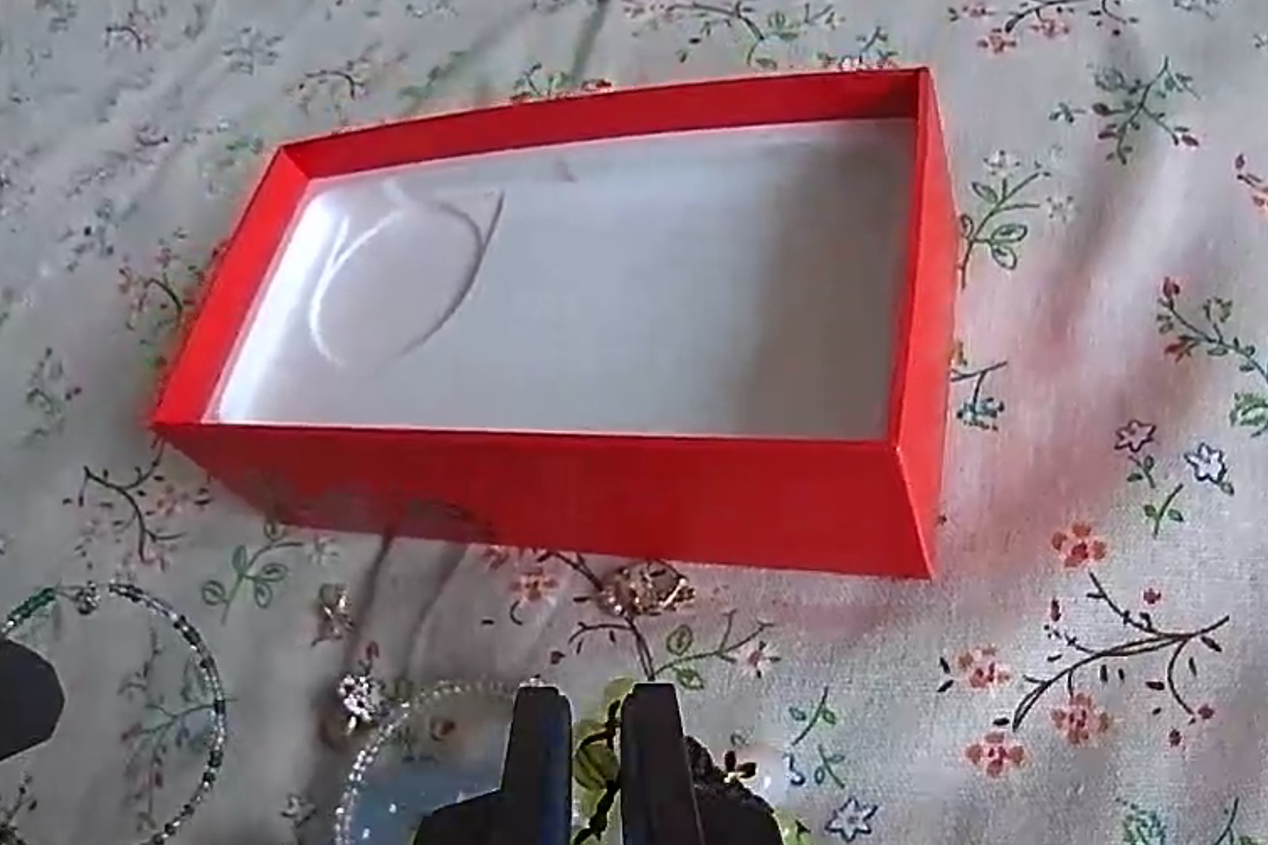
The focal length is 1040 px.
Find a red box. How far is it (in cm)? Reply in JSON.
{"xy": [392, 281], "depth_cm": 25.7}
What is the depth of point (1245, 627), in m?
0.178
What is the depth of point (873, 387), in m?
0.186
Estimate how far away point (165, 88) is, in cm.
44.5
